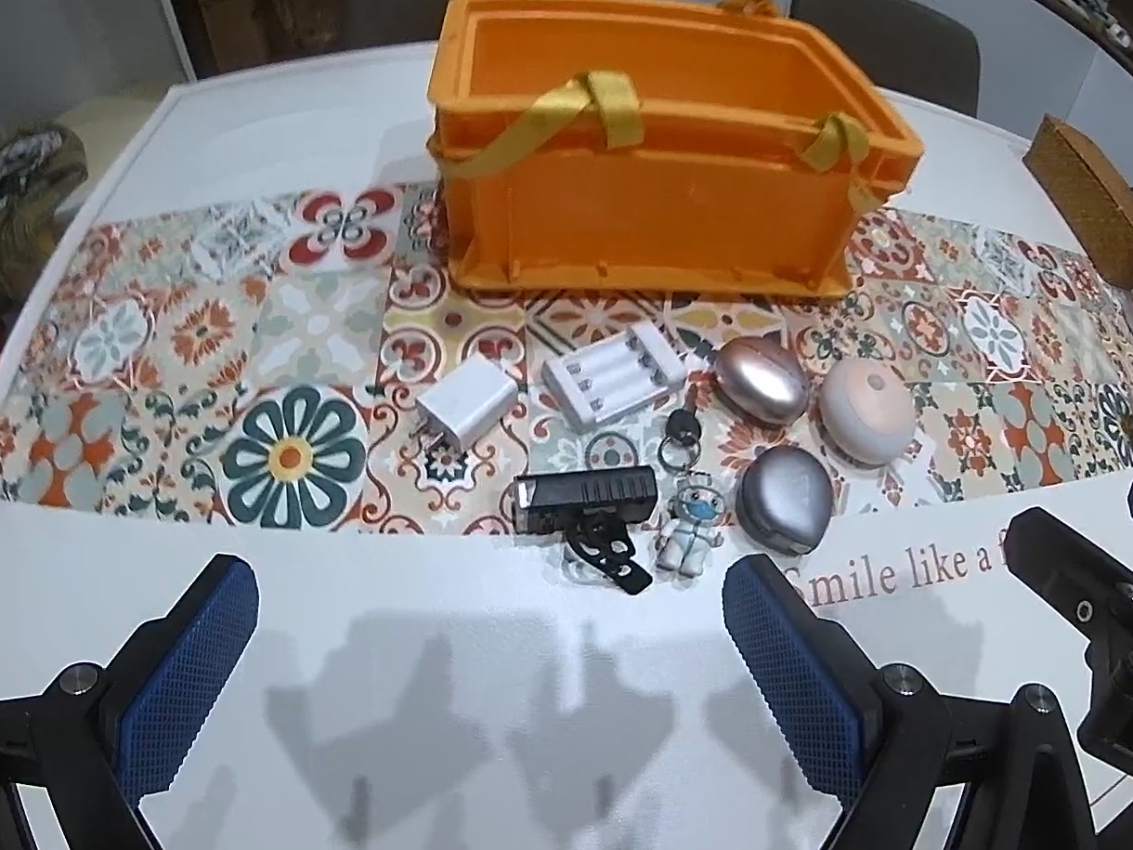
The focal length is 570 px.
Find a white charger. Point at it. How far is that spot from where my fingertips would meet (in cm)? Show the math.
Where the fingertips would meet: pixel (489, 548), depth ~ 13.1 cm
White charger: pixel (462, 411), depth ~ 30.7 cm
Forward = object depth - fingertip depth = 30.7 - 13.1 = 17.6 cm
Right of the fingertips ~ -1.4 cm
Down from the fingertips ~ -2.8 cm
Straight-line distance = sqrt(forward**2 + right**2 + down**2) = sqrt(17.6**2 + (-1.4)**2 + (-2.8)**2) = 17.9 cm
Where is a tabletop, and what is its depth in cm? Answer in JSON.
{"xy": [405, 697], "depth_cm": 25.2}
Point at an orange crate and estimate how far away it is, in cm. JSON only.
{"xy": [646, 214], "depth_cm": 32.0}
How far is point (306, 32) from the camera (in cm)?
103.2
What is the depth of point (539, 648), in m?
0.262
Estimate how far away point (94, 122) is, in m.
1.124
